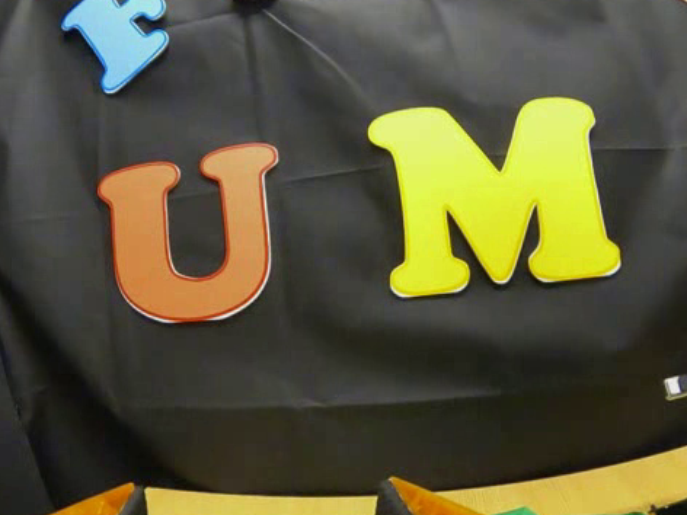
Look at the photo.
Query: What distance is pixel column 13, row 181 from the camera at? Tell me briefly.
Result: Close to 67.1 centimetres.
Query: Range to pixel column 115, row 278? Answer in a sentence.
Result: That's 68.1 centimetres.
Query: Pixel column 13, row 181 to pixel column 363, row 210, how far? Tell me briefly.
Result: 61.4 centimetres
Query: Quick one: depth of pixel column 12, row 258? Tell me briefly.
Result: Roughly 64.8 centimetres.
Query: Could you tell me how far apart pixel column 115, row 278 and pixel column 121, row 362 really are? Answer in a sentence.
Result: That's roughly 15.7 centimetres.
